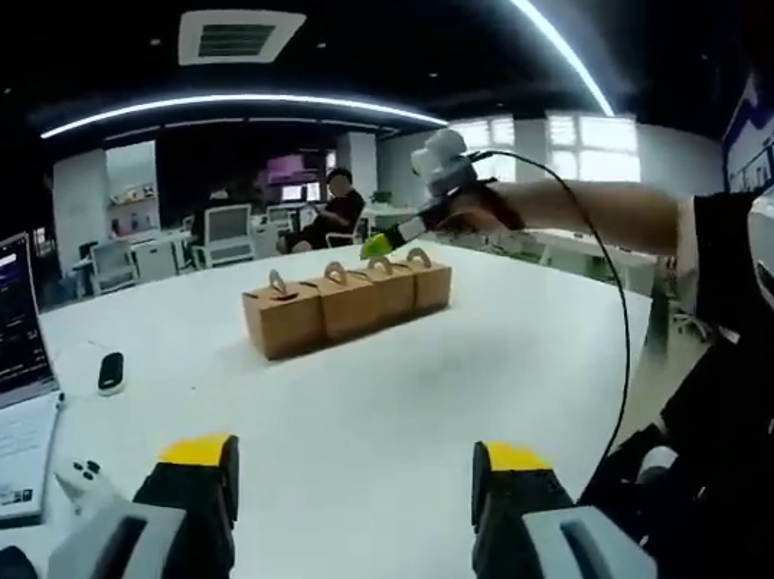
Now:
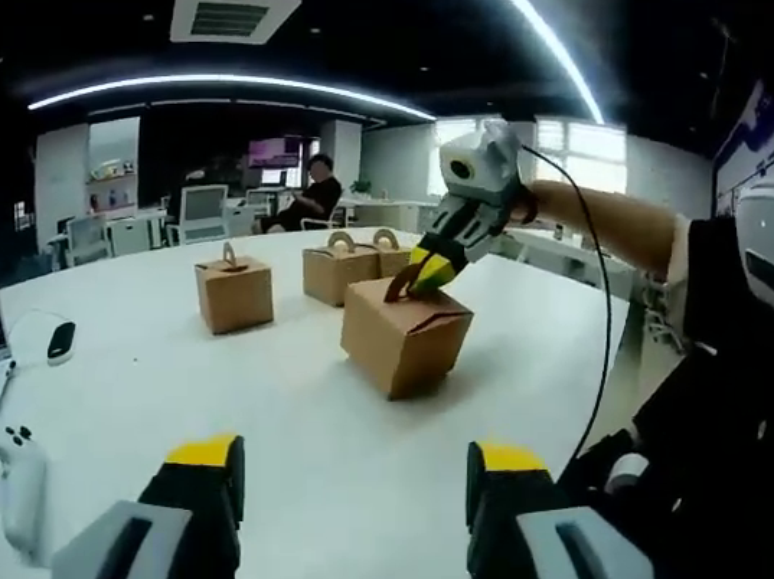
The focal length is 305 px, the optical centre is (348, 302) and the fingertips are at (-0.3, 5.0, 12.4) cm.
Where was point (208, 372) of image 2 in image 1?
[266, 398]
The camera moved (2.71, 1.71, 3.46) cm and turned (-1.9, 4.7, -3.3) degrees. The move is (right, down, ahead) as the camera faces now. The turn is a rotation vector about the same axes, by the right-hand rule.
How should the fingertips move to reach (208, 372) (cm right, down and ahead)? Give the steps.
Match in image 1: (266, 398)
Lens distortion: too large to triangulate
Estimated depth ≈ 31.6 cm
Right of the camera ≈ -16.0 cm
Down from the camera ≈ 8.0 cm
From the fingertips = (right, down, depth) - fingertips = (-16.0, 8.0, 31.6) - (-0.3, 5.0, 12.4) = (-15.7, 3.0, 19.2) cm
Between the fingers? no
